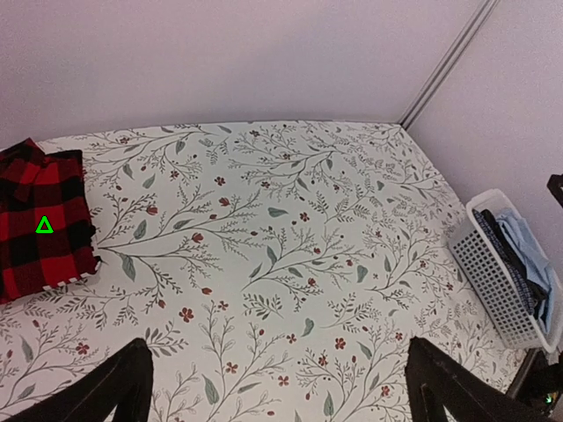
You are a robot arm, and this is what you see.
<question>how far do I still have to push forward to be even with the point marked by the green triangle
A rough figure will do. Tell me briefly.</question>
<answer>Roughly 176 millimeters.</answer>
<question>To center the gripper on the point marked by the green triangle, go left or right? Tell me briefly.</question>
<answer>I'm going with left.</answer>
